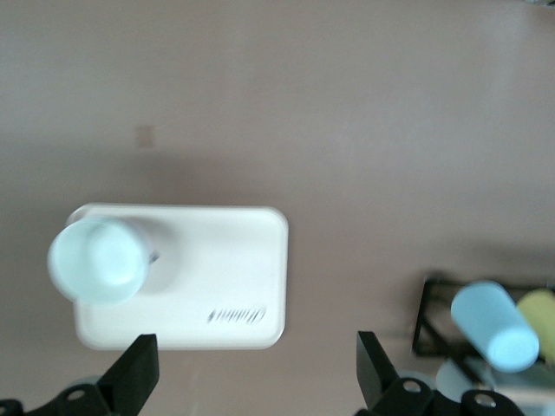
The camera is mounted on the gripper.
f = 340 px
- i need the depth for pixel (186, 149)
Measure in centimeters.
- 46.5 centimetres
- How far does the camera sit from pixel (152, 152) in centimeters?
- 46.3 centimetres
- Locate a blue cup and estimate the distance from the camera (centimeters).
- (494, 325), 39.0 centimetres
